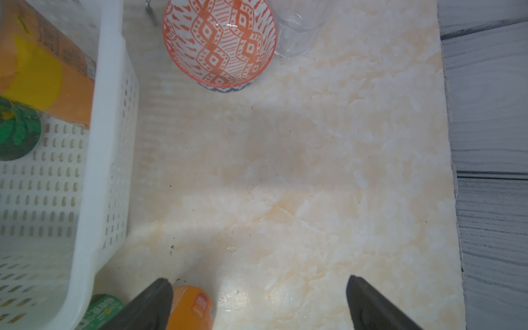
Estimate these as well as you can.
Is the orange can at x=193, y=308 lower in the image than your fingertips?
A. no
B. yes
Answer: B
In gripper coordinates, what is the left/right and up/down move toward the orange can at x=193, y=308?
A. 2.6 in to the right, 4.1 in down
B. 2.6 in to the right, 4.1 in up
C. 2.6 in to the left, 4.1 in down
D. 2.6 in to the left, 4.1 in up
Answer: C
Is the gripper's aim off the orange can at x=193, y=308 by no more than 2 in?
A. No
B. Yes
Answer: A
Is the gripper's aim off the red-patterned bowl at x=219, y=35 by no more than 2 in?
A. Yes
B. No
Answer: B
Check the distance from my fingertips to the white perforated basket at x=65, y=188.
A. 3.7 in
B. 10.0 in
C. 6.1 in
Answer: B
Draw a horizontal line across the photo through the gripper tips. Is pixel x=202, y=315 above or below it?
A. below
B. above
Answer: A
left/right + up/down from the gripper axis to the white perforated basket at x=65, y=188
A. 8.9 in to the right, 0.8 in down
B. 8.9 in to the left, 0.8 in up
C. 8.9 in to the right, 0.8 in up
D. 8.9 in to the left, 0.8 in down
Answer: D
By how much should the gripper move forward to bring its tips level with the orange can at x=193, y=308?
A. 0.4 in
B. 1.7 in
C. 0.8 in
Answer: B
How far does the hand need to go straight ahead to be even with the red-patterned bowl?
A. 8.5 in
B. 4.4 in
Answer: A
